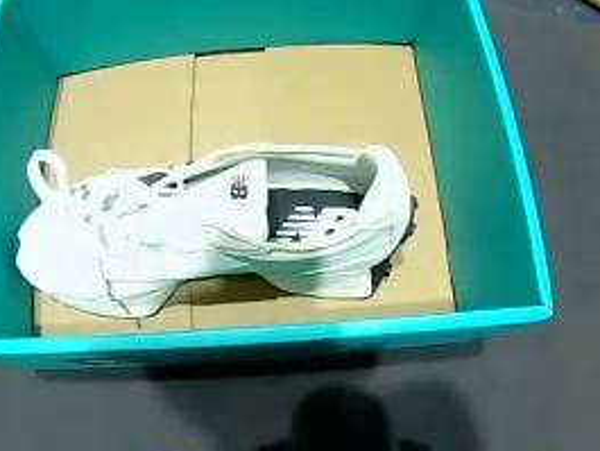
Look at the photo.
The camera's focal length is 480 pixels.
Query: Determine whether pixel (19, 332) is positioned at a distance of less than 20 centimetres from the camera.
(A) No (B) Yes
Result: A
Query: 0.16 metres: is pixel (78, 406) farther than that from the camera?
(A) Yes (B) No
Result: A
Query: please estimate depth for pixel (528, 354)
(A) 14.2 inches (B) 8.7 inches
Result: A
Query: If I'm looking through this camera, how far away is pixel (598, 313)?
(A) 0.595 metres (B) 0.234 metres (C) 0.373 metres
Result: C
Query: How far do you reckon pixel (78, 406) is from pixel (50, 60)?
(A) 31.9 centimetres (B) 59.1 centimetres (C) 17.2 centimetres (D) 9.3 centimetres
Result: A
